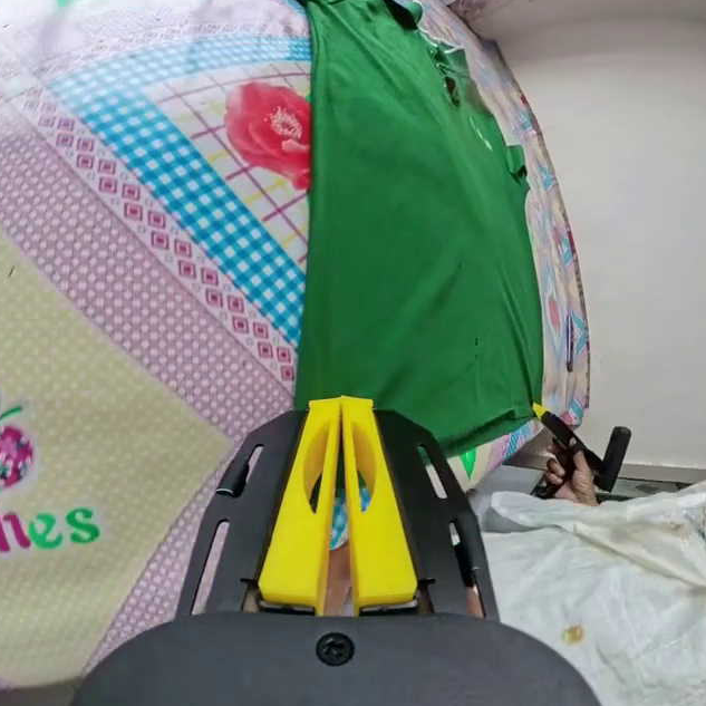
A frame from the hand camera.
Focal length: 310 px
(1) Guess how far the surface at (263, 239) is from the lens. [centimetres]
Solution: About 16.3 cm from the camera.
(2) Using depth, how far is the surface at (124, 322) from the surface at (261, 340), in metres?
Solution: approx 0.068 m
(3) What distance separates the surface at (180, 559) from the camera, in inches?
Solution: 4.5 in or so.
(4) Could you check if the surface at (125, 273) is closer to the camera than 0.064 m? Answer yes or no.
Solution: no
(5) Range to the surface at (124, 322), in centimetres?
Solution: It's about 11.2 cm away.
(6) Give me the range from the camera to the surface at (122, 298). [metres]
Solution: 0.111 m or so.
